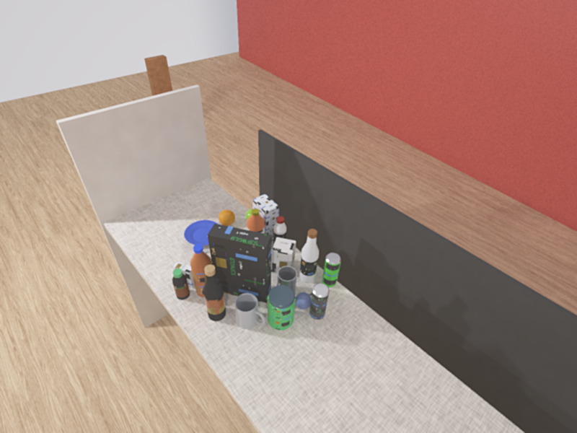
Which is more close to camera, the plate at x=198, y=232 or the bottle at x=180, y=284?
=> The bottle.
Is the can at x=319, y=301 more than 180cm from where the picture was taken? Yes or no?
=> No.
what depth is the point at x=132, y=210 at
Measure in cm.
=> 155cm.
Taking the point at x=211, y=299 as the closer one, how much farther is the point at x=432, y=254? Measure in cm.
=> 27cm.
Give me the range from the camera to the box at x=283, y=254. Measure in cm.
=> 124cm.
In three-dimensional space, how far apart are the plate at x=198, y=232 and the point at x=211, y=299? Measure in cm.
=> 45cm.
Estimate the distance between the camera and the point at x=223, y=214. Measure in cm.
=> 146cm.
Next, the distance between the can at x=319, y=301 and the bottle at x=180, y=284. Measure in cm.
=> 46cm.
